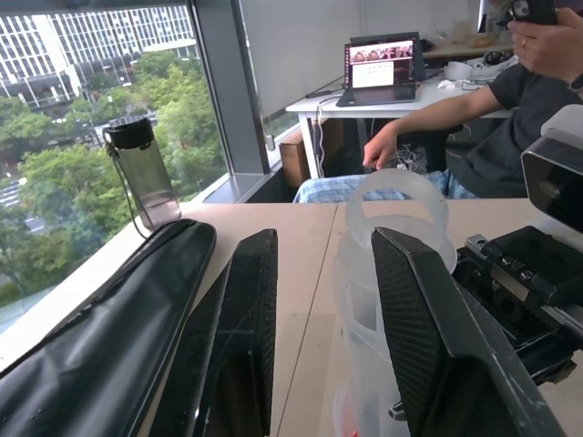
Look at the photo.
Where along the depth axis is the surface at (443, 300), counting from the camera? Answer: It's 6.6 cm away.
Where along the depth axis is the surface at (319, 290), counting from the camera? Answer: It's 43.1 cm away.
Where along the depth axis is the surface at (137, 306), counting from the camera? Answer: It's 40.6 cm away.
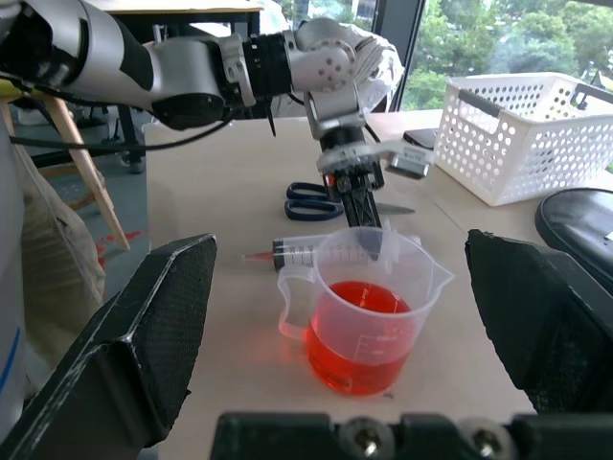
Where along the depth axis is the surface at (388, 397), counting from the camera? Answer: It's 28.0 cm away.
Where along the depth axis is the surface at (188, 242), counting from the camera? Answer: It's 8.8 cm away.
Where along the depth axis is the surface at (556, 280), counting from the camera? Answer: It's 6.8 cm away.
